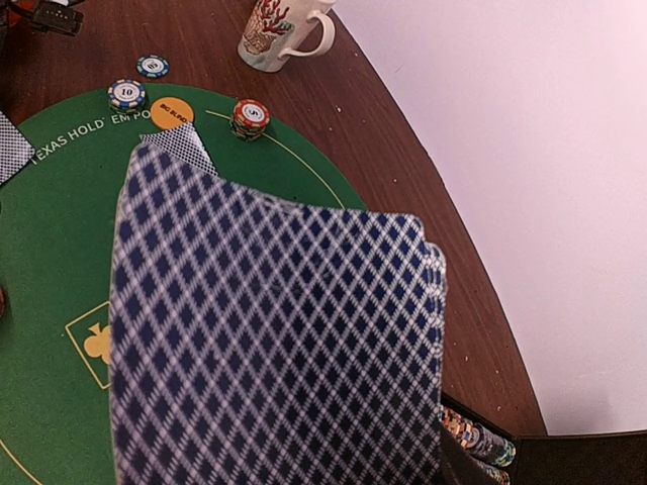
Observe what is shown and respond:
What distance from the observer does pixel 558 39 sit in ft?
1.252

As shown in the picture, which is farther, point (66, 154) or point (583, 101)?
point (583, 101)

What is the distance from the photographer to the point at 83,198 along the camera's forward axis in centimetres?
24.3

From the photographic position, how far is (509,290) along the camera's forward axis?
0.539 metres

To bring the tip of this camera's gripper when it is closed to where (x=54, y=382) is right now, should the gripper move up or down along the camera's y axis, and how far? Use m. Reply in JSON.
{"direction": "down", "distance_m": 0.049}

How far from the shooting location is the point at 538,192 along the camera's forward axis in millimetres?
474

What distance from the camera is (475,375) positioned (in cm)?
43.3

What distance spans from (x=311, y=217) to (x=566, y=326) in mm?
589

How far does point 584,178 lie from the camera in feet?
1.348

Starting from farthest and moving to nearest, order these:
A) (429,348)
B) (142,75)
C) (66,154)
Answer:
(142,75), (66,154), (429,348)

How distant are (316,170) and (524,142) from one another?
34.0 cm

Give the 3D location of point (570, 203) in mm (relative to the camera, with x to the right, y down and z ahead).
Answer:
(373, -55, 437)

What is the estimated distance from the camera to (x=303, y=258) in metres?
0.062

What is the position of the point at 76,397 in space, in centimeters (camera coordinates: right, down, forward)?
(-18.3, 11.5, 18.4)

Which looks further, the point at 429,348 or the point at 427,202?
the point at 427,202

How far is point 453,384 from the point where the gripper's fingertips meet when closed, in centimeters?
37.4

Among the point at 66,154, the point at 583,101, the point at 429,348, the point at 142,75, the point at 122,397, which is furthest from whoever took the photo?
the point at 583,101

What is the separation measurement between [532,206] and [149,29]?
0.626 meters

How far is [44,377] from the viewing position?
0.175 meters

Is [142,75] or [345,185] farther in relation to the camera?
[345,185]

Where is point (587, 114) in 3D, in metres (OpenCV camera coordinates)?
(0.384, -0.185, 0.384)

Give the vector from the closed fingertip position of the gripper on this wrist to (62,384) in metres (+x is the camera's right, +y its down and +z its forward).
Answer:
(-0.195, 0.051, 0.089)

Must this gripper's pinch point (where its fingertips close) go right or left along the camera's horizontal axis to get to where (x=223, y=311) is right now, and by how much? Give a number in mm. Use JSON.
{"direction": "left", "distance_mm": 18}

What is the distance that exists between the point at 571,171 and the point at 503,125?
0.134m

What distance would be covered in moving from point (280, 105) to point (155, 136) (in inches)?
7.29

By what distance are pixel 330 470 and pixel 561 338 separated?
59.4 cm

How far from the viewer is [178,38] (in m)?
0.379
